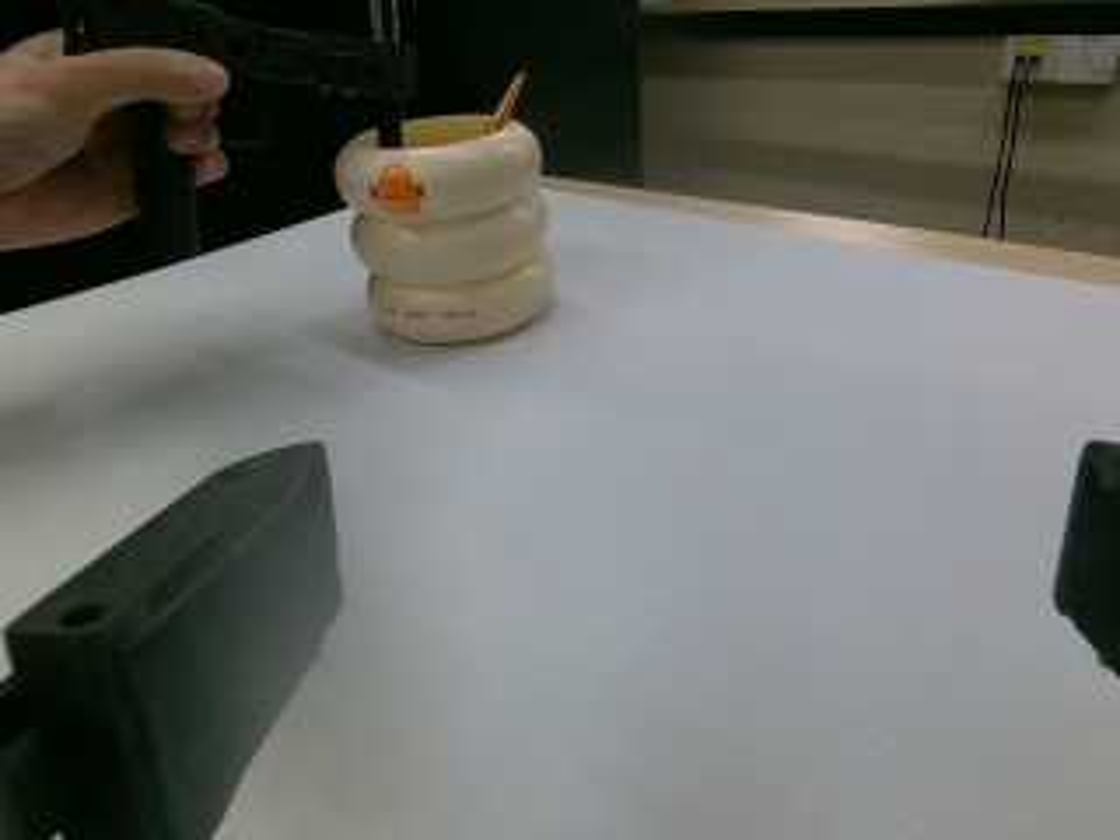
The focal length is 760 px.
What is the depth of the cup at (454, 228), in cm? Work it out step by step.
Real size ≈ 9.7 cm
Edge pixels: (354, 243), (548, 215)
Size in pixels = √((548 − 354)² + (243 − 215)²) = 196 px
Depth = focal length × real size ÷ size in pixels = 760 × 9.7 ÷ 196 = 37.6 cm
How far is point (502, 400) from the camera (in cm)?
34.3
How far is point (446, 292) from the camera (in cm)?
37.5
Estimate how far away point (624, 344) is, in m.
0.381
